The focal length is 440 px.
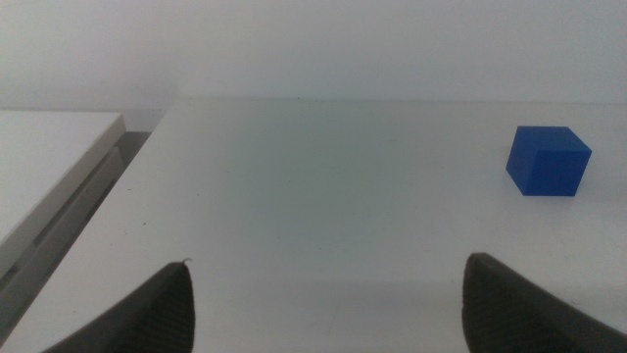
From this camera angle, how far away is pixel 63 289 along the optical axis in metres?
0.322

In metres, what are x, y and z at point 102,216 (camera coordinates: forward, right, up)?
(0.395, -0.186, -0.035)

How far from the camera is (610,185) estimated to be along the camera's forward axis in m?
0.447

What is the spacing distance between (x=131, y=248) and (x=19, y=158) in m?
0.215

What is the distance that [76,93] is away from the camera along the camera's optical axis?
0.610 meters

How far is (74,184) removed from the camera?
1.501ft

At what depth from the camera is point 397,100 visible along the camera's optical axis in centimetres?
61.5

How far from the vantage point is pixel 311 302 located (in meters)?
0.314

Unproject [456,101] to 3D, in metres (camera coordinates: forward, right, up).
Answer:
(0.616, 0.198, 0.104)

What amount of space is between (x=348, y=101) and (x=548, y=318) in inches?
21.62

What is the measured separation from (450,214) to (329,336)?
0.573 feet

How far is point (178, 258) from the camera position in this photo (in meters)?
0.350

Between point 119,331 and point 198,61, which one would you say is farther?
point 198,61

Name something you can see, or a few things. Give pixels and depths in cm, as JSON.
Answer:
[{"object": "blue cube", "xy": [547, 161], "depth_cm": 40.6}, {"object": "white slab", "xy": [49, 168], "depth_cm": 45.6}]

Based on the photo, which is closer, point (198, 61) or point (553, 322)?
point (553, 322)

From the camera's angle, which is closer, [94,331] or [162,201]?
[94,331]

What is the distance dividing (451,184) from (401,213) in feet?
0.245

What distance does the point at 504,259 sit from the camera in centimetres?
35.4
